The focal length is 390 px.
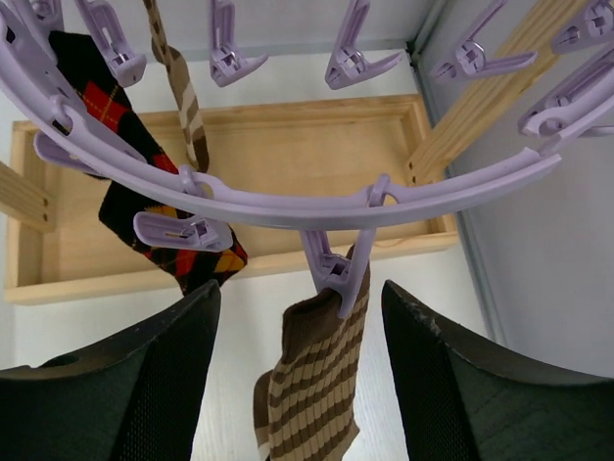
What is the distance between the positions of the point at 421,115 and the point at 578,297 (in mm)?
317

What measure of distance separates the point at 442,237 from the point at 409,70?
32.2cm

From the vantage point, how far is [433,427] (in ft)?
0.292

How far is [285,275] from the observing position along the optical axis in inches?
20.95

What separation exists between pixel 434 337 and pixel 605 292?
0.437 metres

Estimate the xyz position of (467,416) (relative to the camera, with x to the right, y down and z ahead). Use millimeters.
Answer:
(30, 35, 71)

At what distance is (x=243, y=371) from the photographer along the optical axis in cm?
48.9

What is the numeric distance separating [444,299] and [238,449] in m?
0.339

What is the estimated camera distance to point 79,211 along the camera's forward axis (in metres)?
0.520

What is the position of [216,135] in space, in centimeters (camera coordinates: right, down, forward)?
(-13.4, -14.2, 57.5)

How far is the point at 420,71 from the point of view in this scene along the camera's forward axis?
0.692 meters

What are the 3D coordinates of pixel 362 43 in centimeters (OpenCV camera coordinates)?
(9.8, -32.9, 67.4)

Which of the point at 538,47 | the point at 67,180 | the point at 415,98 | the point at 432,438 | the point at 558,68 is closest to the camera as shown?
the point at 432,438

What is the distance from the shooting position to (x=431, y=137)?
1.655 ft

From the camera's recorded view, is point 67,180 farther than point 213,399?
Yes

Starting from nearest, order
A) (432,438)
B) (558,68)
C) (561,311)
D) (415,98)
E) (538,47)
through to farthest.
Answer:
(432,438) → (538,47) → (558,68) → (561,311) → (415,98)

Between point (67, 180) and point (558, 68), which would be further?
point (67, 180)

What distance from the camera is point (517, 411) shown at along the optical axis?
0.055 metres

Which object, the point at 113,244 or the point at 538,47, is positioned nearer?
the point at 538,47

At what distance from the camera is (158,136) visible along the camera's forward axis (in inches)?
21.97

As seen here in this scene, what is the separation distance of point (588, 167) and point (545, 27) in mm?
184

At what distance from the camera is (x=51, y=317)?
0.481 meters

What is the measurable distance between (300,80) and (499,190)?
0.565 m
